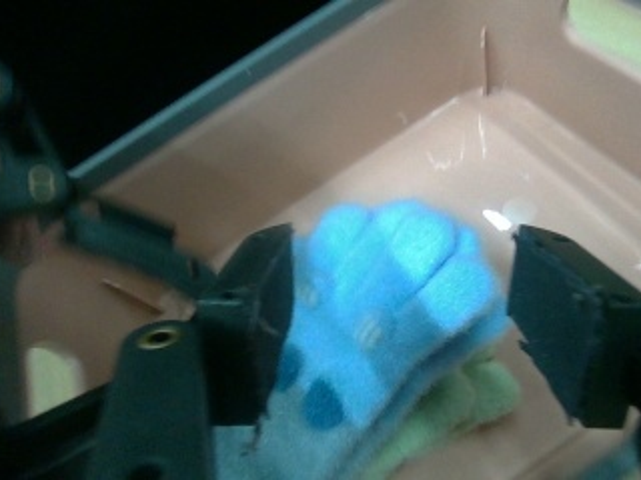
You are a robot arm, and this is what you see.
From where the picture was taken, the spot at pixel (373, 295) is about 138 millimetres away.
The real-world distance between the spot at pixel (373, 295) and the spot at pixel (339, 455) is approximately 47 millimetres.
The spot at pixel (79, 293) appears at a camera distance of 215 millimetres.
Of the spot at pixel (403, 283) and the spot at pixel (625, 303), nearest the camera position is the spot at pixel (625, 303).
